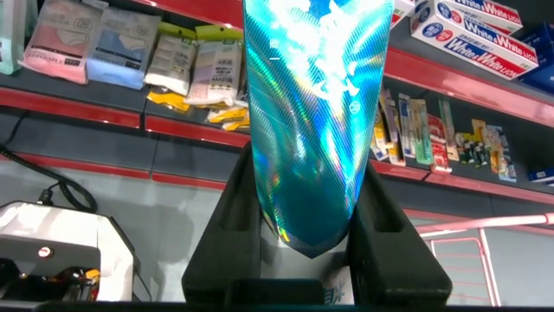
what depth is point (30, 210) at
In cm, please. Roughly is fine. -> Looks like 82cm.
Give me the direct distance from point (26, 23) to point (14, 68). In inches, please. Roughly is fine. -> The distance is about 4in.
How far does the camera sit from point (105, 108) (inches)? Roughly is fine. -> The depth is 27in.
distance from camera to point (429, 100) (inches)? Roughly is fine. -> Maybe 40in.
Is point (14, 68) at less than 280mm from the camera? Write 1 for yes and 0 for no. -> 0
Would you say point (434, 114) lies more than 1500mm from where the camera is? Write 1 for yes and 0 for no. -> 0
